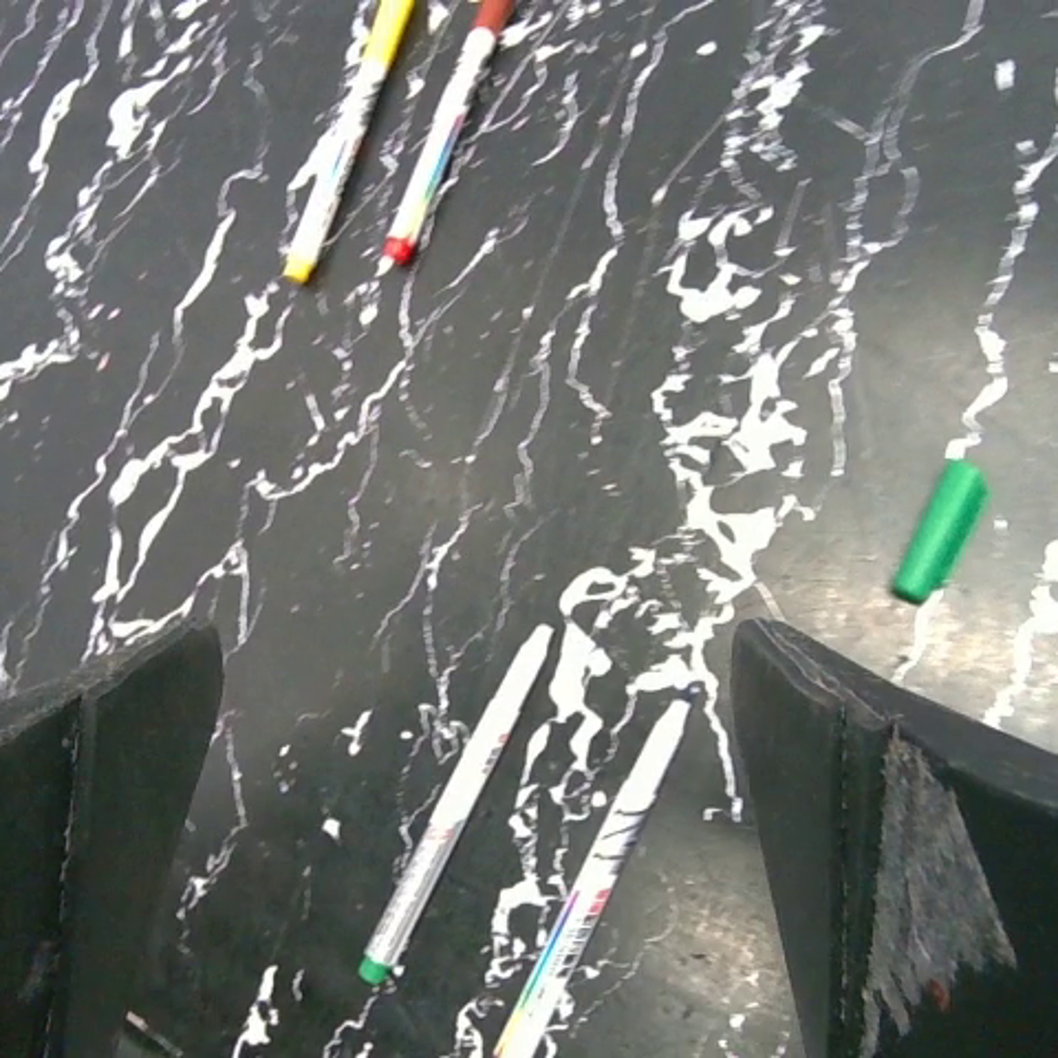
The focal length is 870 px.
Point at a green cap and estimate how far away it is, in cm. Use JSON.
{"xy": [957, 501], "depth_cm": 24.7}
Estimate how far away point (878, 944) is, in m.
0.092
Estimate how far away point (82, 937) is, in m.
0.099
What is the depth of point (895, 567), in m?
0.259
